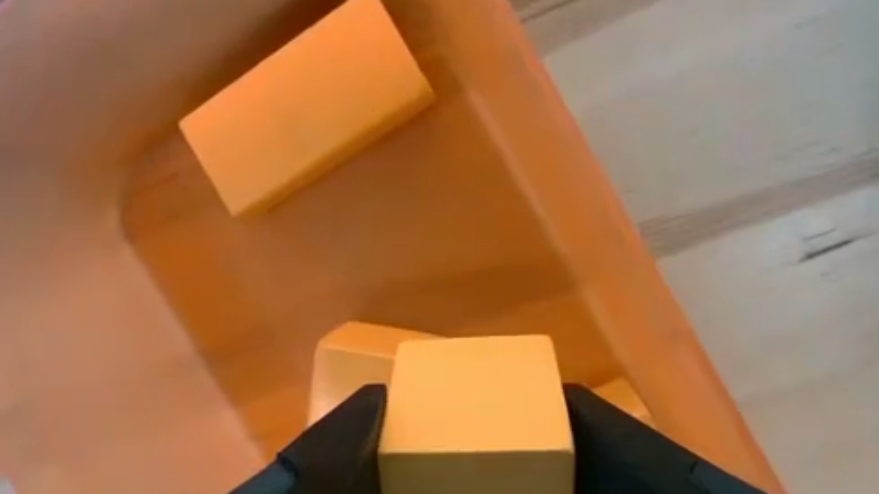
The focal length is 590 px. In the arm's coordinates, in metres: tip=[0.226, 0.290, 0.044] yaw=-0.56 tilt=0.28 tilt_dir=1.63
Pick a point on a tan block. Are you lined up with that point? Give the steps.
Tan block: at (475, 449)
Where the gripper would land: (474, 415)
Error right in the image ≈ 0.002 m
Error up in the image ≈ 0.002 m
Image right, in the arm's axes = (cos(yaw), sin(yaw)) = (cos(-0.56), sin(-0.56)) = (0.847, -0.531)
Image up, in the arm's axes = (-sin(yaw), cos(yaw)) = (0.531, 0.847)
Move = error right * image right + error up * image up = 0.002 * (0.847, -0.531) + 0.002 * (0.531, 0.847) = (0.003, 0.001) m
Goal = tip + move = (0.226, 0.290) + (0.003, 0.001) = (0.229, 0.291) m
Length of the move = sqrt(0.003^2 + 0.001^2) = 0.003 m
Lined up (within 0.02 m)? 0.003 < 0.02, so yes
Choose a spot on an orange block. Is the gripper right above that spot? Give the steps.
Orange block: at (338, 87)
Where the gripper would land: (474, 415)
Error right in the image ≈ -0.037 m
Error up in the image ≈ 0.070 m
Image right, in the arm's axes = (cos(yaw), sin(yaw)) = (cos(-0.56), sin(-0.56)) = (0.847, -0.531)
Image up, in the arm's axes = (-sin(yaw), cos(yaw)) = (0.531, 0.847)
Move = error right * image right + error up * image up = -0.037 * (0.847, -0.531) + 0.070 * (0.531, 0.847) = (0.006, 0.079) m
Goal = tip + move = (0.226, 0.290) + (0.006, 0.079) = (0.232, 0.369) m
Length of the move = sqrt(0.006^2 + 0.079^2) = 0.079 m
Lined up (within 0.02 m)? 0.079 >= 0.02, so no
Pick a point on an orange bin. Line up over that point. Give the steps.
Orange bin: at (119, 311)
Where the gripper would land: (474, 415)
Error right in the image ≈ -0.108 m
Error up in the image ≈ 0.012 m
Image right, in the arm's axes = (cos(yaw), sin(yaw)) = (cos(-0.56), sin(-0.56)) = (0.847, -0.531)
Image up, in the arm's axes = (-sin(yaw), cos(yaw)) = (0.531, 0.847)
Move = error right * image right + error up * image up = -0.108 * (0.847, -0.531) + 0.012 * (0.531, 0.847) = (-0.085, 0.068) m
Goal = tip + move = (0.226, 0.290) + (-0.085, 0.068) = (0.141, 0.358) m
Length of the move = sqrt((-0.085)^2 + 0.068^2) = 0.109 m
Already lined up (within 0.02 m)? 0.109 >= 0.02, so no
